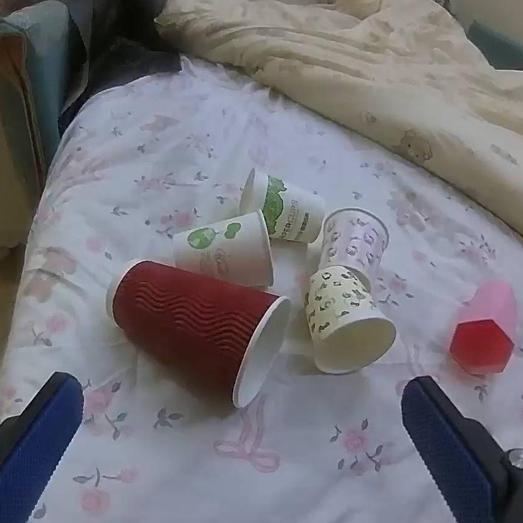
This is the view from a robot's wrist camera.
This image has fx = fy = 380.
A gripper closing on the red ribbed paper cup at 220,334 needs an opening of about 2.8 inches.
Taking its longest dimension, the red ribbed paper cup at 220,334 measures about 5.4 inches.
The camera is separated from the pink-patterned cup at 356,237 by 13.3 inches.
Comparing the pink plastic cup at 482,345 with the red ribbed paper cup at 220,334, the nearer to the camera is the red ribbed paper cup.
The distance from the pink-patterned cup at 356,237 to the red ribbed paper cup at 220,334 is 6.8 inches.
